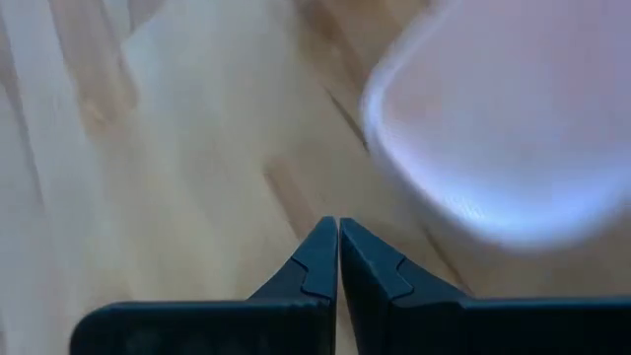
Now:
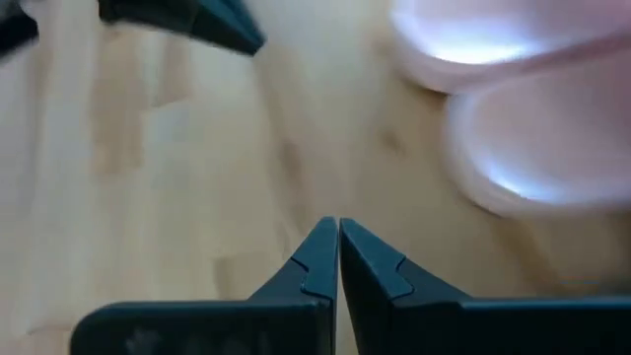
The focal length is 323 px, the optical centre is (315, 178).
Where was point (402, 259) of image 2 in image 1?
on the gripper
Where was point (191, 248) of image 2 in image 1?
[209, 162]
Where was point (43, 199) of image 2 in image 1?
[39, 187]
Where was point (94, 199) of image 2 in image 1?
[88, 163]
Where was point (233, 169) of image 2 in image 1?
[223, 59]
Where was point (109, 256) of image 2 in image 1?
[125, 212]
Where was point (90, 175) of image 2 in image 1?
[75, 141]
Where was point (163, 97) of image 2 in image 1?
[119, 27]
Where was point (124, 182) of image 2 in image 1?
[112, 131]
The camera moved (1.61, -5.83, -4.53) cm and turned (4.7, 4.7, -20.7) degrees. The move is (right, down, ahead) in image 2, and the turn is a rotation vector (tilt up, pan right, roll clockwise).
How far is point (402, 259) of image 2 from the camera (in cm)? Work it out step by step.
Match in image 1: it moves with the camera, so can't triangulate
Depth by eye ≈ 7.5 cm
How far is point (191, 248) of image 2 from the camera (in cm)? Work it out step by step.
Match in image 1: (209, 162)
Lens distortion: small
Without the rotation = (209, 162) rotated by (-4.7, -4.7, 20.7) degrees = (188, 146)
Disparity in y = 146 - 248 = -102 px
Pixels from centre = 146 - 178 = -32 px
Depth = (focal length × move down - pixels from centre × move ahead) / disparity = (323 × (-5.83) - (-32) × (-4.53)) / (-102) = (-1883.09 - 144.96) / (-102) = -2028.05 / (-102) = 19.9 cm
